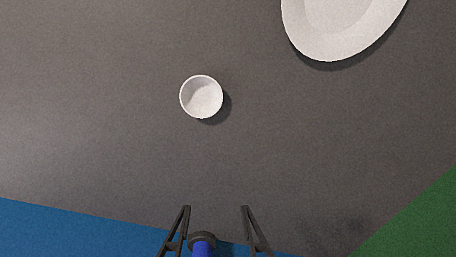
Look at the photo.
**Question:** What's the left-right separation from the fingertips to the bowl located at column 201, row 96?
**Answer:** About 2.8 centimeters to the left, I think.

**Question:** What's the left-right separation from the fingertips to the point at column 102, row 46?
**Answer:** About 19.7 centimeters to the left, I think.

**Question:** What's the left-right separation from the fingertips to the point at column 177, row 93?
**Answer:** About 7.5 centimeters to the left, I think.

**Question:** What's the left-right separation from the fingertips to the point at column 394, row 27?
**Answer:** About 31.0 centimeters to the right, I think.

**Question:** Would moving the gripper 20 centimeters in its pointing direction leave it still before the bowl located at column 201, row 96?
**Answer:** Yep

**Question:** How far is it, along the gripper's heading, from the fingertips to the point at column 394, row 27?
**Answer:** Roughly 25.7 centimeters.

